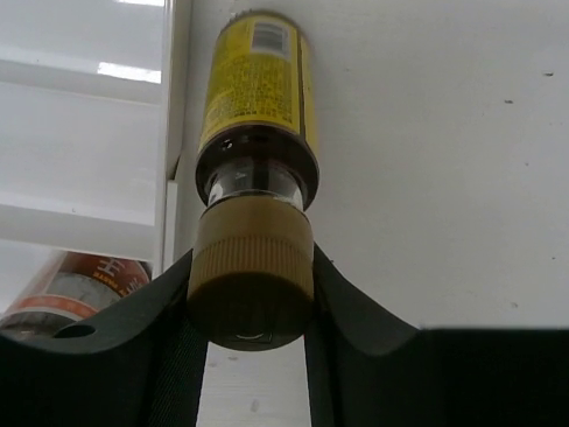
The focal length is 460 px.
In this image, the depth of pixel <54, 37> is roughly 20.8 cm.
The camera is separated from pixel <11, 267> by 27.3 cm.
The estimated depth of pixel <212, 286> from the camera is 10.4 cm.
With pixel <296, 54> set to zero depth, pixel <367, 256> sits at 9.3 cm.
